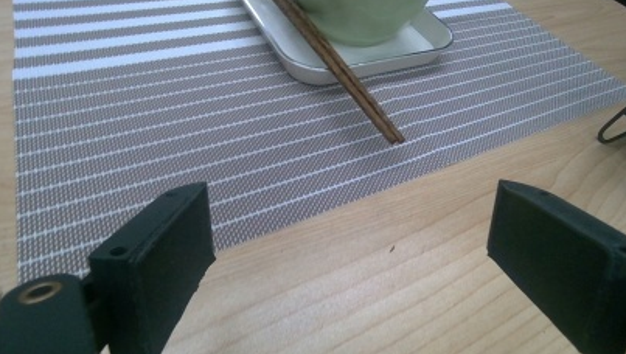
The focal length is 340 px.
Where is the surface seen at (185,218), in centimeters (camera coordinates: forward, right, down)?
(8.1, -3.0, 1.0)

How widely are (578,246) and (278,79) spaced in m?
0.204

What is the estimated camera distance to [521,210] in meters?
0.085

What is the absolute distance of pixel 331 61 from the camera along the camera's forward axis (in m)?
0.228

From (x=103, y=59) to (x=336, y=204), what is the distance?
18.5cm

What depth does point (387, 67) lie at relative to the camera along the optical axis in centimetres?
25.1

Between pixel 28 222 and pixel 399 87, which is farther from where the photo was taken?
pixel 399 87

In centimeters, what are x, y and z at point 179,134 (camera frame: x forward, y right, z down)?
(19.7, -7.8, -2.5)

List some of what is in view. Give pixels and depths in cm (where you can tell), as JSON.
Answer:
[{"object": "chopsticks", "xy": [339, 65], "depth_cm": 22.4}, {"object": "bowl", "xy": [359, 11], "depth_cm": 23.0}, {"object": "mat", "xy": [142, 109], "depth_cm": 20.4}, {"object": "plate", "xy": [390, 58]}]

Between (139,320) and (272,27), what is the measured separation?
0.255 meters

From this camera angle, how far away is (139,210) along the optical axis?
166 mm

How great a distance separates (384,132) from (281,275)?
10.6cm

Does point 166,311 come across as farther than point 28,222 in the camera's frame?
No

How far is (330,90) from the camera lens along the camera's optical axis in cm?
23.8

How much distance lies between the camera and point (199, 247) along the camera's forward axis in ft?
0.289

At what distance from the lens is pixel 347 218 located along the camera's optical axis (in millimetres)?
180

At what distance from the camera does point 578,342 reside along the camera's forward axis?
6.9cm

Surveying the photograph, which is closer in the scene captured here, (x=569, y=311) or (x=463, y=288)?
(x=569, y=311)
